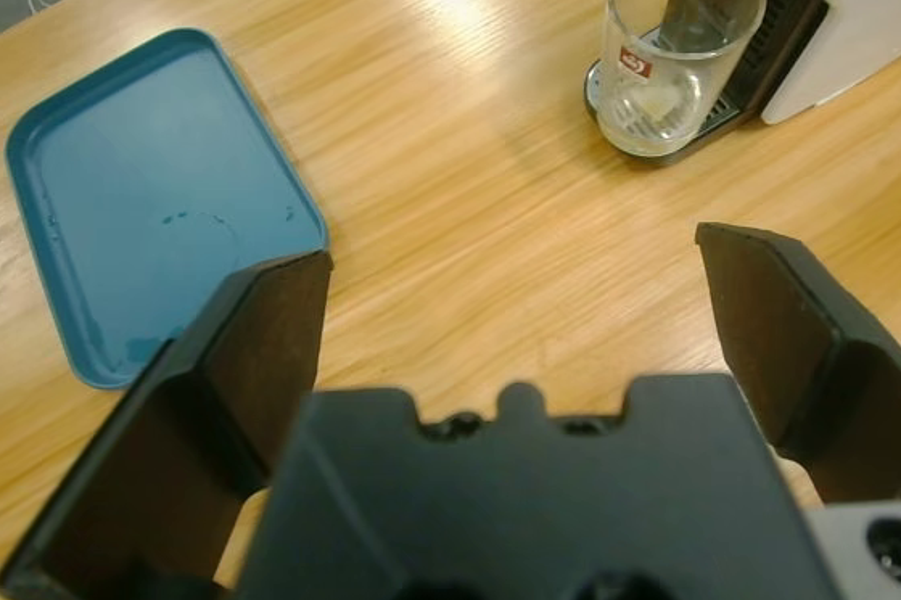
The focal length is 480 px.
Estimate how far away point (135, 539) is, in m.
0.06
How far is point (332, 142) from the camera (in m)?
0.33
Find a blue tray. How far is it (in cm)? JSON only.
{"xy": [156, 185], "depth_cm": 32.6}
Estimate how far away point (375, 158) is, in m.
0.33
